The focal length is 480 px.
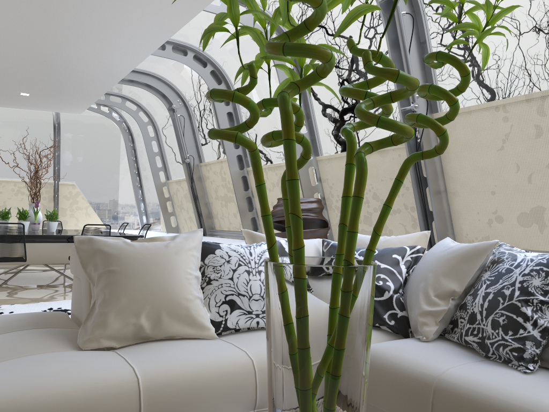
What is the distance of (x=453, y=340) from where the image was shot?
82.9 inches

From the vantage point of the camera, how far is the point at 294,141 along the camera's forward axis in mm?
775

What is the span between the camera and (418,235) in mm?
2855

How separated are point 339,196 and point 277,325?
14.4ft

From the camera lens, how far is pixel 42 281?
23.7ft

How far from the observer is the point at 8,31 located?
493cm

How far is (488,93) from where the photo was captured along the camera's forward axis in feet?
11.6

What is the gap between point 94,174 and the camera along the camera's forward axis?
406 inches

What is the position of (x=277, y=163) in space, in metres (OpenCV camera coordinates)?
(0.04, -0.52, 5.89)

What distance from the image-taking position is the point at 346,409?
2.54ft

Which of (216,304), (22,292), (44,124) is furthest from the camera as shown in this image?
(44,124)

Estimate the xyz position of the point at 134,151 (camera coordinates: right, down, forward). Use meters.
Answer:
(-3.06, -1.19, 10.42)

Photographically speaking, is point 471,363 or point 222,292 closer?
point 471,363

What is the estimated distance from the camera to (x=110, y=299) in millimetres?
2000

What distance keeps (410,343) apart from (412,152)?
7.13 feet

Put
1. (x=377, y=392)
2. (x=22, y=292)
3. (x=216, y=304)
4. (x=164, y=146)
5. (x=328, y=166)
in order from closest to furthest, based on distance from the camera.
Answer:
(x=377, y=392), (x=216, y=304), (x=328, y=166), (x=22, y=292), (x=164, y=146)

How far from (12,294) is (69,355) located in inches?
197

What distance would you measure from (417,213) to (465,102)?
37.5 inches

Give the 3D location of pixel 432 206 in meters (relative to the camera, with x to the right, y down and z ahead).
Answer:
(1.31, 0.00, 3.94)

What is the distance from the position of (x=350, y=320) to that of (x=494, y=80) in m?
3.27

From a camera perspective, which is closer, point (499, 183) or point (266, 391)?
point (266, 391)

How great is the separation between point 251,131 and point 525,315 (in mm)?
4917
